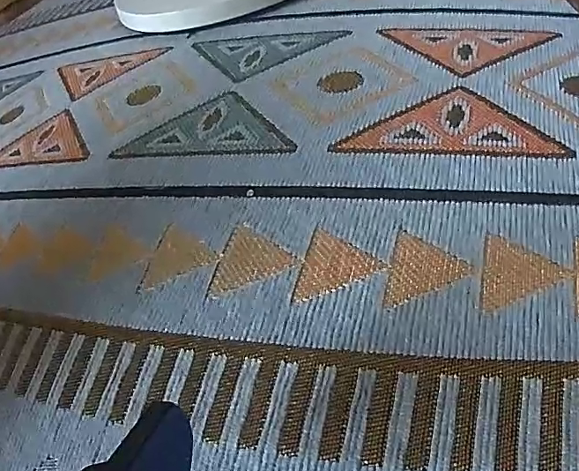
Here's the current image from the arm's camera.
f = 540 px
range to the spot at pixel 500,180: 163 mm.
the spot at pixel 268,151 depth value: 198 mm.
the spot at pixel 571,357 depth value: 120 mm.
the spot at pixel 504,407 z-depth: 117 mm.
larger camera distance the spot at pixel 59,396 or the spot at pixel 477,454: The spot at pixel 59,396.
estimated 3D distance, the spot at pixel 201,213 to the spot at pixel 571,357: 126 mm.
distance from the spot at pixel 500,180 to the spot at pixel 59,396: 154 mm.
